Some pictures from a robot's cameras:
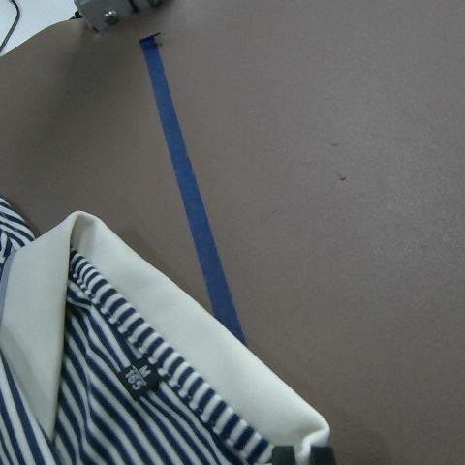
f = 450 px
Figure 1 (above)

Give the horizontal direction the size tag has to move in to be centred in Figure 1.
right

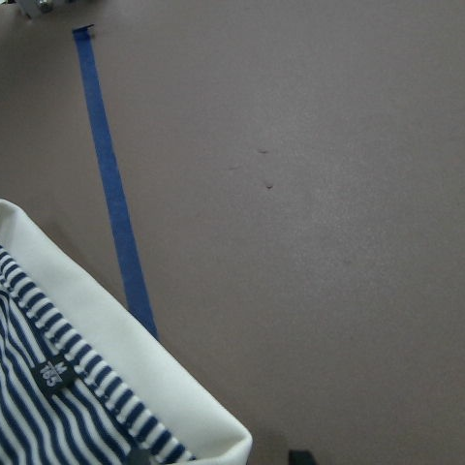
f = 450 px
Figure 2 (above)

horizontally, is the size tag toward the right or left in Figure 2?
left

